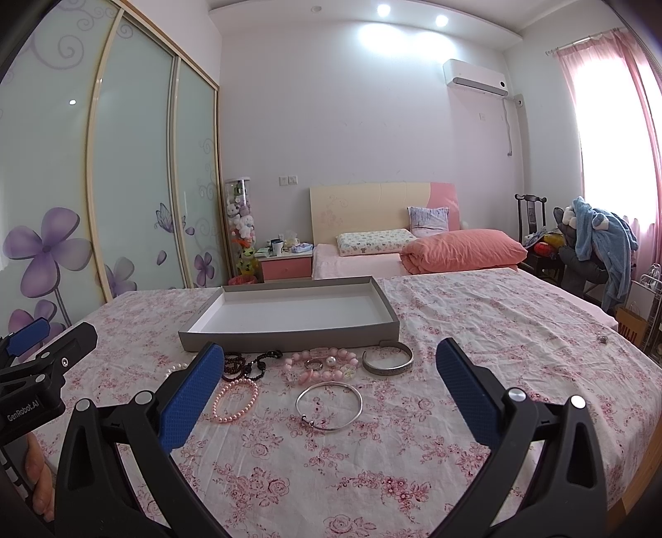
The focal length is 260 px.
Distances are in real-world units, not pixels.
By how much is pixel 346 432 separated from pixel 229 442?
0.11 meters

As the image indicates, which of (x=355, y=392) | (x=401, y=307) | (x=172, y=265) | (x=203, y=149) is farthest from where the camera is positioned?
(x=203, y=149)

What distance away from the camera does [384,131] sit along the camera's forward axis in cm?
220.5

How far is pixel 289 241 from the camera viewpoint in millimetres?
2328

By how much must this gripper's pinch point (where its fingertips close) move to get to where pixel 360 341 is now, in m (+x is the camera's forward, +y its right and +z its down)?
(0.204, 0.039, 0.061)

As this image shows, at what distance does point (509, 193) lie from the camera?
239.5 cm

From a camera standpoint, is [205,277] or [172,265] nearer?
[172,265]

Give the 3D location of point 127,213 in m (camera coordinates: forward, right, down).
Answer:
(1.013, -1.076, -0.289)

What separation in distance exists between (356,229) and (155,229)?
1.71 meters

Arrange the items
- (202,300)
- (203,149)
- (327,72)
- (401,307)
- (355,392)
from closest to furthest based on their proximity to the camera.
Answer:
(355,392)
(401,307)
(202,300)
(203,149)
(327,72)

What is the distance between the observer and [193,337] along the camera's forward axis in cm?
32.4

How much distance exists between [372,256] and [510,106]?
2.72 meters

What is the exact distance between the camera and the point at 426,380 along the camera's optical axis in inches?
10.13

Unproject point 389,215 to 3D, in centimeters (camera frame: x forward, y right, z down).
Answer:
(234.4, 55.3, -50.2)

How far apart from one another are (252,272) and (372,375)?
2.16m

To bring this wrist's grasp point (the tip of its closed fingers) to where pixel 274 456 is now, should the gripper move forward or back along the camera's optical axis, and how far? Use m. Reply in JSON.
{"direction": "forward", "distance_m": 0.044}

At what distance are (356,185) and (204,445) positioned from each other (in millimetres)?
2336

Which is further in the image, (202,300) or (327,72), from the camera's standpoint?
(327,72)

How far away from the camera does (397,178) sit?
233.5cm

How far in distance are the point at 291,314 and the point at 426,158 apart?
2.42 metres

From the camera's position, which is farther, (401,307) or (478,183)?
(478,183)

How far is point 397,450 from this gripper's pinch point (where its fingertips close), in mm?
140

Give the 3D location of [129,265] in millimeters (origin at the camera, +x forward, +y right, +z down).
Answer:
(1027, -1050, -15)

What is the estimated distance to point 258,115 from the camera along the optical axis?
211.0cm

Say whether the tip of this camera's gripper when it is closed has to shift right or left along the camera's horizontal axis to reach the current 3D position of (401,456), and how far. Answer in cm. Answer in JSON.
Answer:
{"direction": "right", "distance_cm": 5.8}

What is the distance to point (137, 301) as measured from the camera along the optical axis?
538 mm

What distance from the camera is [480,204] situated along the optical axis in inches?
95.41
